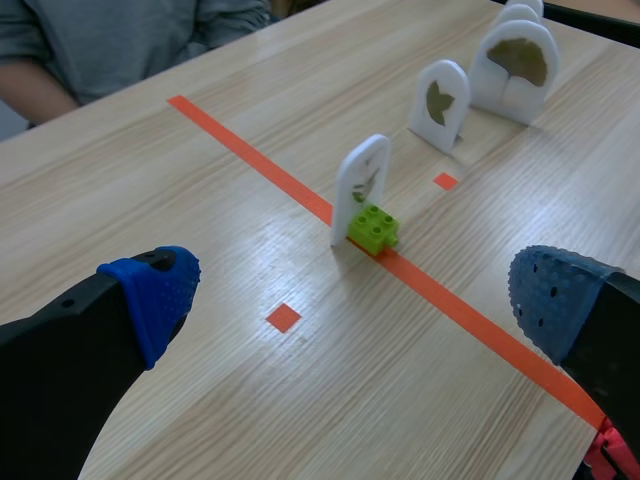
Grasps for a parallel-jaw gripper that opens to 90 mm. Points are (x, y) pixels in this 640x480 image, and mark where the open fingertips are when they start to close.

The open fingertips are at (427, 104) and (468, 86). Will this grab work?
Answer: Yes

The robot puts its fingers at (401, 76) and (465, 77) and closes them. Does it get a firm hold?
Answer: No

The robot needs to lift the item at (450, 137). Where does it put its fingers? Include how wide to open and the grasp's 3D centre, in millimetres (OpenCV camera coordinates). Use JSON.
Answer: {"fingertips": [[410, 75], [478, 113]], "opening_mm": 87, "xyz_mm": [119, -154, 389]}

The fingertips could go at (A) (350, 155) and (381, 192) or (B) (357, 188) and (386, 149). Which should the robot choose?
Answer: A

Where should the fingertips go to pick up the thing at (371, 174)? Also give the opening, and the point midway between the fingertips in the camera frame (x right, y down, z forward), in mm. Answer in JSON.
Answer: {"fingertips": [[325, 195], [405, 160]], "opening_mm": 75, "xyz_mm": [33, -54, 304]}

